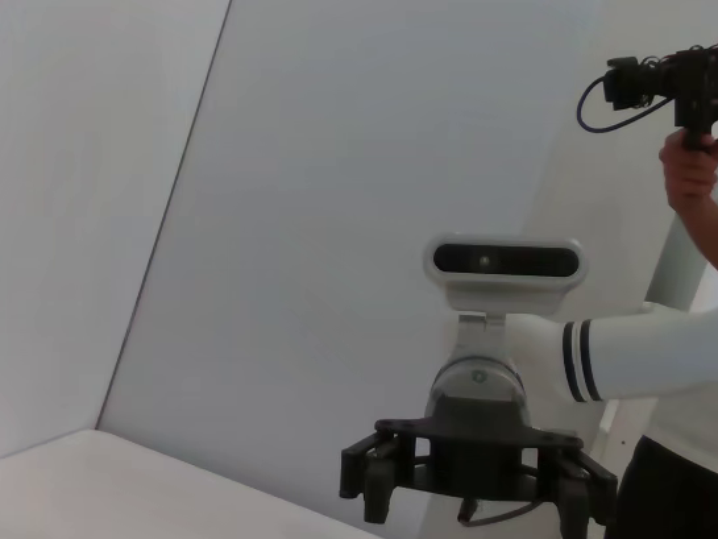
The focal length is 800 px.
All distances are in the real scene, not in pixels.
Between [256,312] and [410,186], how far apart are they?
0.236m

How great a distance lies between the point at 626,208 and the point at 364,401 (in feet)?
4.336

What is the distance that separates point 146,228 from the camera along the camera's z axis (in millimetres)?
932

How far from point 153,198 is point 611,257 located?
1.409 metres

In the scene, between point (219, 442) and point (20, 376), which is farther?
point (219, 442)

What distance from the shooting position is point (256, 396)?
3.113ft

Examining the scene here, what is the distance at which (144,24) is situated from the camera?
2.582ft

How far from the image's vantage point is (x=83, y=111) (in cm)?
73.0

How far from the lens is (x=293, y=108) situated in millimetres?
959

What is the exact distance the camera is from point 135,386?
0.963m

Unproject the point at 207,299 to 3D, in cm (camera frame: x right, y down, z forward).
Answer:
(-18.2, 3.6, 96.0)

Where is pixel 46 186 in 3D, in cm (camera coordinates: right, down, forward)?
(-27.4, -7.3, 70.9)

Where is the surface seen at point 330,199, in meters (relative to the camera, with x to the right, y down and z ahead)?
(-0.034, -0.083, 0.951)

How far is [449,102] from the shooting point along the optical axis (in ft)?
3.088

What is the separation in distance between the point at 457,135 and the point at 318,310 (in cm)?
26.2

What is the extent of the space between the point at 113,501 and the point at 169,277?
29.5cm

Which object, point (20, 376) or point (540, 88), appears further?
point (540, 88)

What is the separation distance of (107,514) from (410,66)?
23.03 inches

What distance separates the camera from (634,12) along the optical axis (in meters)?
2.056

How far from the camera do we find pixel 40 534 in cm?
64.8
